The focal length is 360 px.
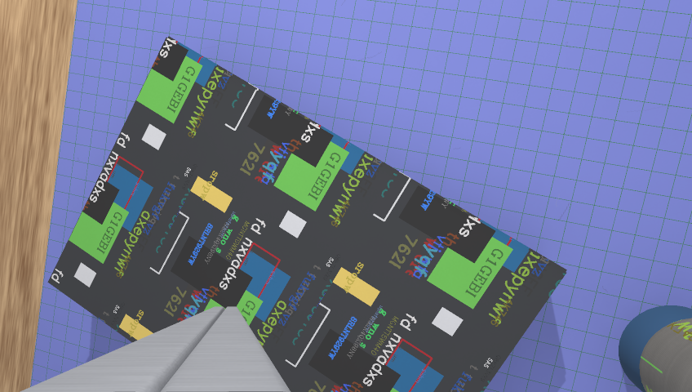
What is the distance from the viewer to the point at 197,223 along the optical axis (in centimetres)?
16.7

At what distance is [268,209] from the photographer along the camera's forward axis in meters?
0.16

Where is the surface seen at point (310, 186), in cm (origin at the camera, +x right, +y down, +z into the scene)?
(-1.6, -0.4, 15.7)

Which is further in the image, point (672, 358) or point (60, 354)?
point (60, 354)

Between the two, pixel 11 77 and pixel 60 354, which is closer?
pixel 60 354

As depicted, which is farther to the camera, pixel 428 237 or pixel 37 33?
pixel 37 33

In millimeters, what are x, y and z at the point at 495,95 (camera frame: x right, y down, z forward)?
(71, -47, 168)

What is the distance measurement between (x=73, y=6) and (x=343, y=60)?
0.62 meters

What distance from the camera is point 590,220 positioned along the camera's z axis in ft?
0.54

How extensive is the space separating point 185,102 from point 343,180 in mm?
83

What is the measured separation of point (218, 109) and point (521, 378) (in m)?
0.19

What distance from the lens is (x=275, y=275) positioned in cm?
16.2

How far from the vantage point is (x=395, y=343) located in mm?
155

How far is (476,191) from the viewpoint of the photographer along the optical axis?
0.561 ft

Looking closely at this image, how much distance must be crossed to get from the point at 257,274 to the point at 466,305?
93 millimetres

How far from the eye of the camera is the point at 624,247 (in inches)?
6.38

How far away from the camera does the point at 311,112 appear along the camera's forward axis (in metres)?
0.18
